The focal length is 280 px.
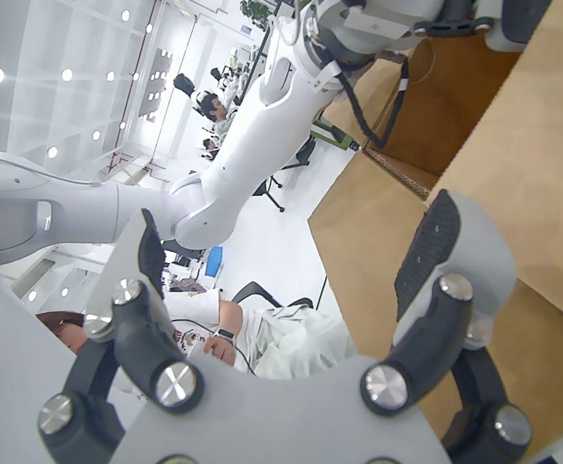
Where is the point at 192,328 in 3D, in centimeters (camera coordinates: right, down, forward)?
(-25.9, 27.2, 81.8)

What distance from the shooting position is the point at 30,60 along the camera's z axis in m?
3.683

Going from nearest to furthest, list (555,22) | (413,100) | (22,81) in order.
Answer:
(555,22) < (413,100) < (22,81)

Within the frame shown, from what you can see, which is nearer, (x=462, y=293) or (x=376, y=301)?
(x=462, y=293)

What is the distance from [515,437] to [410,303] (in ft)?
0.123

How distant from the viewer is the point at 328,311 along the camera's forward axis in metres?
1.706

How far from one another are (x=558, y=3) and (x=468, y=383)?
0.181 m

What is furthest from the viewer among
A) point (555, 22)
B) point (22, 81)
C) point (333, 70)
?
point (22, 81)

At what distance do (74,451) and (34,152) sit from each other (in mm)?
6260

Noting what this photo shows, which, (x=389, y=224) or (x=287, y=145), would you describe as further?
(x=287, y=145)

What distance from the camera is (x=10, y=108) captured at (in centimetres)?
378.4

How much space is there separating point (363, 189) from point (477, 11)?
0.187 metres

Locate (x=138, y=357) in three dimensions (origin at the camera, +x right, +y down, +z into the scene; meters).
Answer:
(-0.034, 0.030, 0.069)

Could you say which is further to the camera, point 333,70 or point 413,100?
point 413,100

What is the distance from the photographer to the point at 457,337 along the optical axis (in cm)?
6.8

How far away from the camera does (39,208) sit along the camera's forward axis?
362mm

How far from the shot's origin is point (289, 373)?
0.673 metres

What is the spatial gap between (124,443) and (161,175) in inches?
270.49

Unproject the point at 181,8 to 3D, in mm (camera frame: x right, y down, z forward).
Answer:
(-2191, -4723, 5249)

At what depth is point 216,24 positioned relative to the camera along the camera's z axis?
5.377 metres

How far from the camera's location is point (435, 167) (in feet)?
1.216

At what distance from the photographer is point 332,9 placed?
6.00 inches

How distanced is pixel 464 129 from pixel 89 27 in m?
6.266
